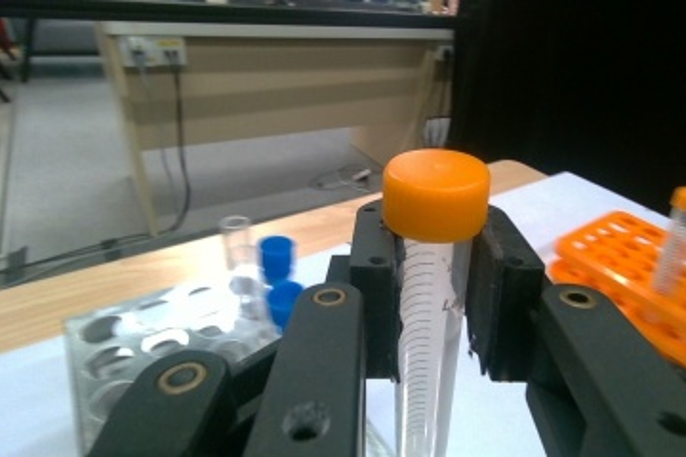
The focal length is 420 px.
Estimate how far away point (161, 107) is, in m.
1.316
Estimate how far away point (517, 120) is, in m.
1.440
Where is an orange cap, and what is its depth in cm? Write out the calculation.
Position in the image: (435, 197)
Edge pixels: (383, 196), (488, 196)
Apparent size = 488 − 383 = 105 px
Actual size ≈ 2.2 cm
Depth = focal length × actual size / apparent size = 420 × 2.2 / 105 = 8.8 cm
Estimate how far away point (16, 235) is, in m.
1.443
